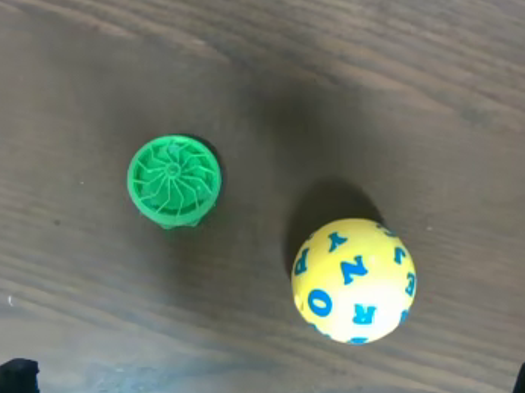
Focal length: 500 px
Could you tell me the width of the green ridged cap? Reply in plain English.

My estimate is 5.2 centimeters.

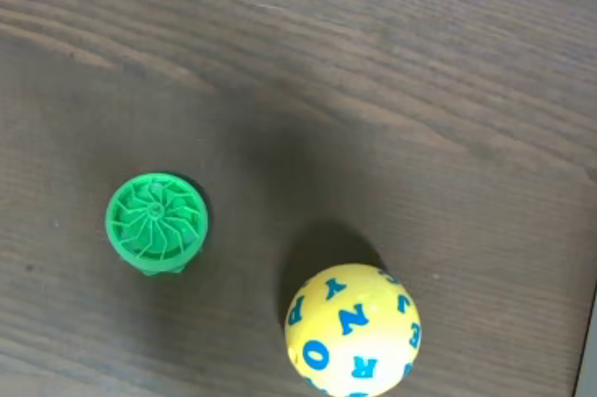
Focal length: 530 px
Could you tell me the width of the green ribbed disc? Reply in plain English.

My estimate is 5.2 centimeters.

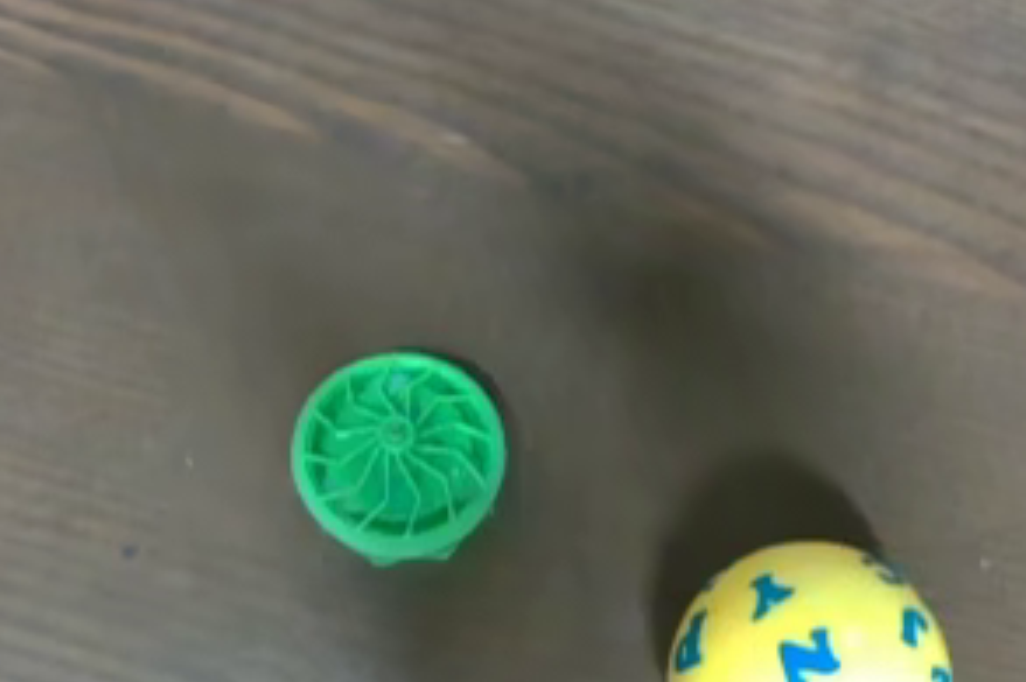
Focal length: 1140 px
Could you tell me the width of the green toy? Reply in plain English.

My estimate is 5.2 centimeters.

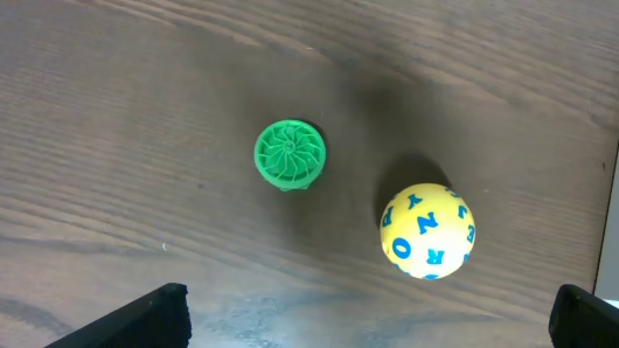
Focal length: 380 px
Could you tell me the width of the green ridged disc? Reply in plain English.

My estimate is 5.2 centimeters.

